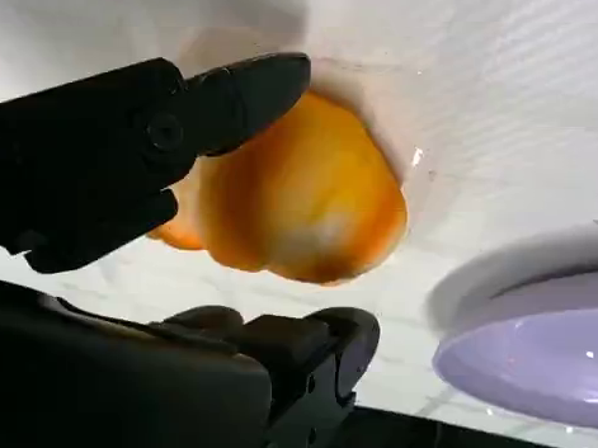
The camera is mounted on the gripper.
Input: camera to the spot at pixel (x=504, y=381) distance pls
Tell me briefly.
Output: The spot at pixel (x=504, y=381) appears at a camera distance of 11.6 inches.
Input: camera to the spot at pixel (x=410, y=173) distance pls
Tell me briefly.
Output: The spot at pixel (x=410, y=173) appears at a camera distance of 6.9 inches.
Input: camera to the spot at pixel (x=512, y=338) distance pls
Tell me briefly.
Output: The spot at pixel (x=512, y=338) appears at a camera distance of 10.5 inches.
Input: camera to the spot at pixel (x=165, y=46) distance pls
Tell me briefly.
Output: The spot at pixel (x=165, y=46) appears at a camera distance of 6.0 inches.
